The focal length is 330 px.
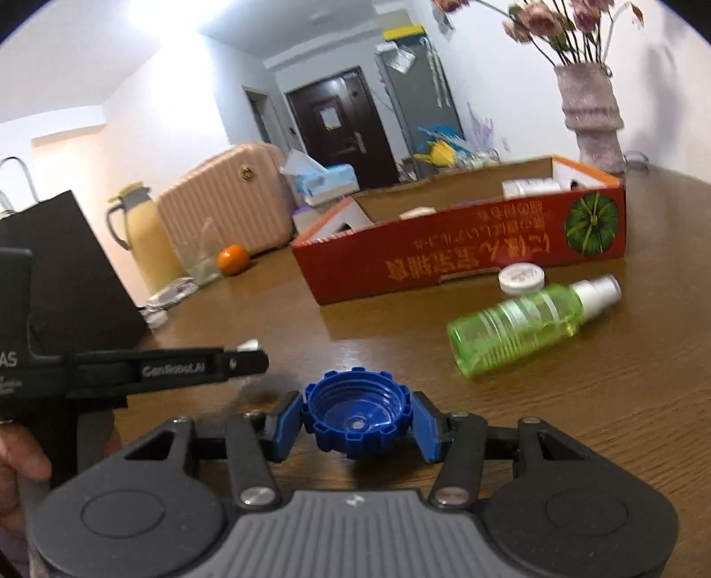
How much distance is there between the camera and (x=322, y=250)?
0.312 m

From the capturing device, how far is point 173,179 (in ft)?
8.469

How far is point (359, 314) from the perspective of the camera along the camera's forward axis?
308 millimetres

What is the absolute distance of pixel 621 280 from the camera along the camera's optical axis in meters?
0.208

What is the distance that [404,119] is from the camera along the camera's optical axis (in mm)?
2625

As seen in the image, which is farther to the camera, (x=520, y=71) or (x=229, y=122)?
(x=229, y=122)

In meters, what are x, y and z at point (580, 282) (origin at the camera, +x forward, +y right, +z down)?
(0.228, 0.185, -0.032)

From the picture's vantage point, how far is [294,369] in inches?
10.41

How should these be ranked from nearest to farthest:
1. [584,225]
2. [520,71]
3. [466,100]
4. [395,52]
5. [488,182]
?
[584,225] < [488,182] < [520,71] < [466,100] < [395,52]

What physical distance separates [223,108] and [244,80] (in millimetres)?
957

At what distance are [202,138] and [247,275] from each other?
265.8 cm

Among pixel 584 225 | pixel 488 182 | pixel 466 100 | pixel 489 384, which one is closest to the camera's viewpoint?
pixel 489 384

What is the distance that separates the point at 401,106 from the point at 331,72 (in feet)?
7.000

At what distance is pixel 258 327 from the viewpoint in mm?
362

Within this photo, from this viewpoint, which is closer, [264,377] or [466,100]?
[264,377]

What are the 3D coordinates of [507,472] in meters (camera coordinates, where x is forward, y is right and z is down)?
(0.119, 0.063, 0.064)

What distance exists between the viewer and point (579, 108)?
0.435 metres

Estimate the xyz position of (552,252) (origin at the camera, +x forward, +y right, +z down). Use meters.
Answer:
(0.252, 0.173, -0.061)

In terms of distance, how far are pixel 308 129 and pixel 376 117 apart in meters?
1.009

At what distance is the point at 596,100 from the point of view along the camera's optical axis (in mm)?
396

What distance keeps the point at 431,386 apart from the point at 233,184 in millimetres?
598

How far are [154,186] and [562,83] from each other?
3.354 m
